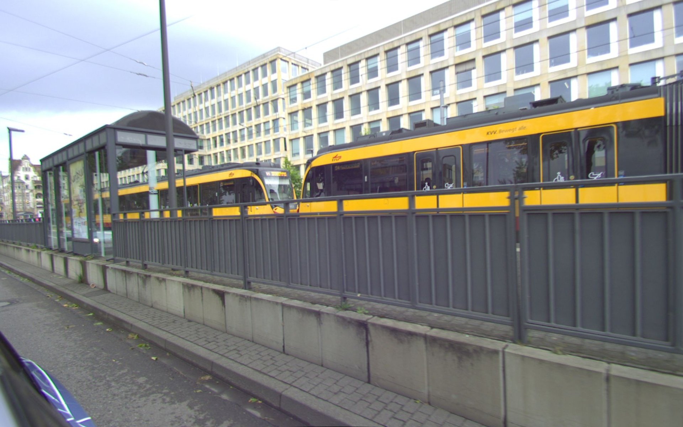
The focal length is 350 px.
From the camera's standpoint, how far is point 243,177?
1725 centimetres

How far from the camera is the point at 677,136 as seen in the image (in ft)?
24.4

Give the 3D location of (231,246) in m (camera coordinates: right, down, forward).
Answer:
(-1.24, 0.39, 4.18)

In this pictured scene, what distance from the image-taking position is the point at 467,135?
10091mm

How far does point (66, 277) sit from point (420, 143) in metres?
10.0

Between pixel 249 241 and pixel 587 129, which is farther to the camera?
pixel 587 129

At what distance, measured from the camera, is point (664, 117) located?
7.48m

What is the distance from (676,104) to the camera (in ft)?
24.4

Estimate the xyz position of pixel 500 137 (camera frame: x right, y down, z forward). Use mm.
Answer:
(4407, -1960, 9530)

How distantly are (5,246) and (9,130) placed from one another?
461 cm

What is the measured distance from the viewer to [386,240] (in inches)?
110

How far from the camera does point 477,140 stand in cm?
990

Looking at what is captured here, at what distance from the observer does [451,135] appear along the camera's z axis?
10.4 meters

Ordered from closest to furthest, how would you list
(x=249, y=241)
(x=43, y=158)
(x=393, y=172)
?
(x=249, y=241), (x=43, y=158), (x=393, y=172)

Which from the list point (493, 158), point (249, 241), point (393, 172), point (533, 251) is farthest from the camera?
point (393, 172)

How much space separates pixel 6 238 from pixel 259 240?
16734 millimetres

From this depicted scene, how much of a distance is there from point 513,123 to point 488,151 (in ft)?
7.86

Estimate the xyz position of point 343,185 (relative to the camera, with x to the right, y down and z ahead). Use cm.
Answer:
(27, -105, 1405)

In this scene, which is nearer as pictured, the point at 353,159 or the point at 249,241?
the point at 249,241

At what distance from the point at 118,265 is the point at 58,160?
460 centimetres

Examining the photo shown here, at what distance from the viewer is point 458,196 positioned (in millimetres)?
10261

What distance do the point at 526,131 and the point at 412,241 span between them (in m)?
8.18

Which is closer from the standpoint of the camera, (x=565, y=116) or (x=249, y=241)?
(x=249, y=241)
